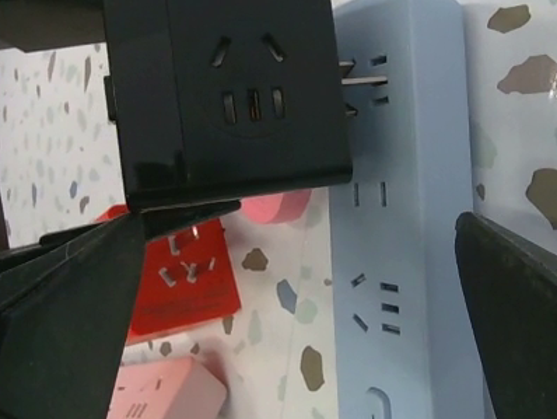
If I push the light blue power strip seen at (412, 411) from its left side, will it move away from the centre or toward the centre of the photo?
away from the centre
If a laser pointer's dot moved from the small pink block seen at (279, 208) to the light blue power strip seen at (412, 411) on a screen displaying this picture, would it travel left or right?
right
